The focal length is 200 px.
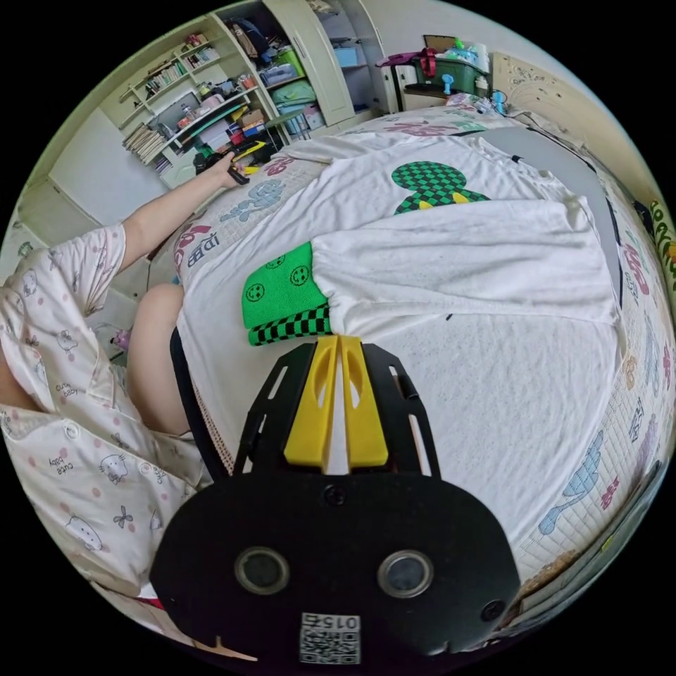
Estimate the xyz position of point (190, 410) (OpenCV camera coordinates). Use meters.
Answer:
(-0.256, 0.121, 0.281)

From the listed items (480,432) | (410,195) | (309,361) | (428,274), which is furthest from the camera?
(410,195)

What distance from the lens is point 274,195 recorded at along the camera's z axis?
420 mm

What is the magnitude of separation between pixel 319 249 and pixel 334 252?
0.021 m

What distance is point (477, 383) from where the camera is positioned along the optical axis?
0.552 ft

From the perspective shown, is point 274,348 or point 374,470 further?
point 274,348

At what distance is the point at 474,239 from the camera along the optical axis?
21.5cm

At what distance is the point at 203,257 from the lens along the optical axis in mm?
396

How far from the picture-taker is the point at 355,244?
0.250 m

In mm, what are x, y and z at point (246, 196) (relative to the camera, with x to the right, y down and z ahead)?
(-270, -432, 467)

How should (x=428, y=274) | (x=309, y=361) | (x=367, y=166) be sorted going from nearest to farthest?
(x=309, y=361)
(x=428, y=274)
(x=367, y=166)

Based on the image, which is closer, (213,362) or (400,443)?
(400,443)

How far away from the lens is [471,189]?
0.796 ft

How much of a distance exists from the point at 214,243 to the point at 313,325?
0.405 m

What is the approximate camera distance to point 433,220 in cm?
24.1

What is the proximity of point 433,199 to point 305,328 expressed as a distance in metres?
0.293

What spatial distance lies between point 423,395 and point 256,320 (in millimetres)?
216

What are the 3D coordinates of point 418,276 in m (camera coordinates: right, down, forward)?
(0.099, -0.078, 0.220)

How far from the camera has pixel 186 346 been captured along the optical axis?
1.013ft

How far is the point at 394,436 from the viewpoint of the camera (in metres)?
0.064

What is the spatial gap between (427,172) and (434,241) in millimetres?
212

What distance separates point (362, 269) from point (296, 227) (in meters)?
0.173
